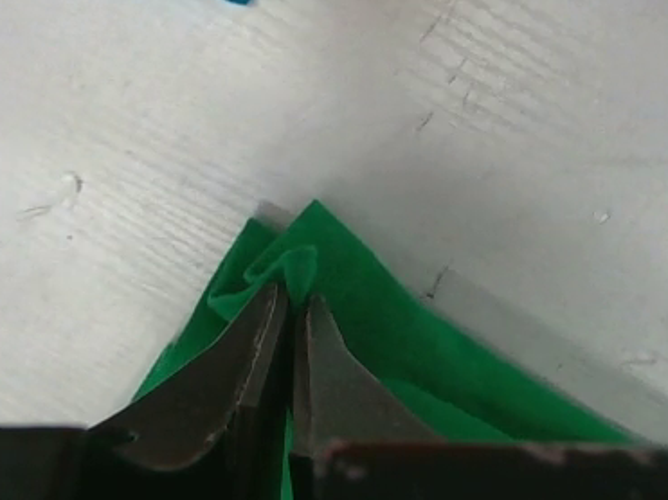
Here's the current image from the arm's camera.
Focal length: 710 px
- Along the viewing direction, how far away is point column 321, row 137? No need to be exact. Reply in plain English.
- Estimated at 7 in.
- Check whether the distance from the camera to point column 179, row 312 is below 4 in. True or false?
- false
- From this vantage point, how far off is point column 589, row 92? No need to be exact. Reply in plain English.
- Maybe 7 in.
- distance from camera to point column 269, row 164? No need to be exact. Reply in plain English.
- Point column 269, row 164 sits about 7 in away.
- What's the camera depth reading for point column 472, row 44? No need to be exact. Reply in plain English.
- Depth: 7 in.
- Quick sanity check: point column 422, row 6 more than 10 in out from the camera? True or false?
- false
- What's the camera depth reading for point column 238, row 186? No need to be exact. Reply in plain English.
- It's 7 in away.
